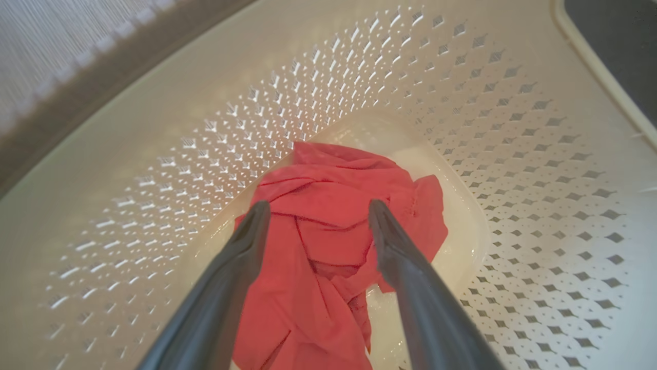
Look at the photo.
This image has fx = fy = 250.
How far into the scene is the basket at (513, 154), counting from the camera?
Roughly 16.0 cm.
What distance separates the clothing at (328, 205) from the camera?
Approximately 18.6 cm.
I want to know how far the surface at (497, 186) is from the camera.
About 18.5 cm from the camera.
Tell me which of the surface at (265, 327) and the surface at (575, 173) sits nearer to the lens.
That's the surface at (575, 173).
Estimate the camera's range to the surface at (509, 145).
About 15.9 cm.
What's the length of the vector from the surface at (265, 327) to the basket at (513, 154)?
That's roughly 19.9 cm.
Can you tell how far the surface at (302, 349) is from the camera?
Around 16.9 cm.
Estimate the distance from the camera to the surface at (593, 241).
About 14.1 cm from the camera.
